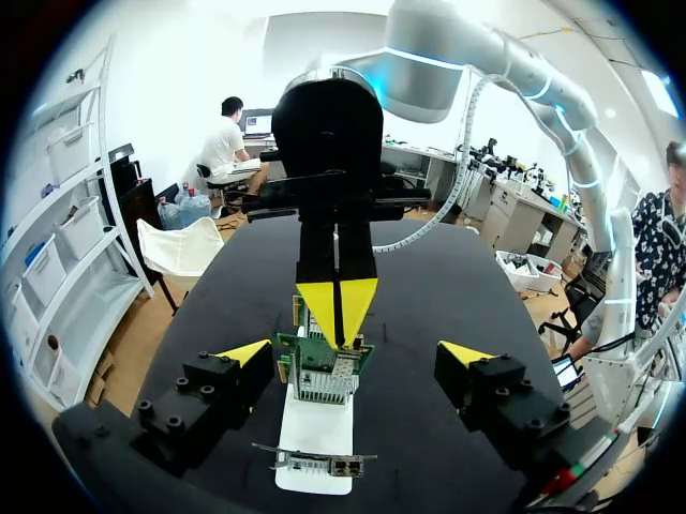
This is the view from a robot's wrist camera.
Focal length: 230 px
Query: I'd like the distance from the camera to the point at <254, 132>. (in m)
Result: That's 2.277 m.
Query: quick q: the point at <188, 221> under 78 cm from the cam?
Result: Nope.
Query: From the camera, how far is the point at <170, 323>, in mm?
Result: That's 271 mm.
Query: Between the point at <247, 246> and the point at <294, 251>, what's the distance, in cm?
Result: About 11.1 cm, straight-line.
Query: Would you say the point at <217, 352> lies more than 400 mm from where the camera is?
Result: Nope.
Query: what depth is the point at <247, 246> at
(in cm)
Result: Close to 46.0 cm.
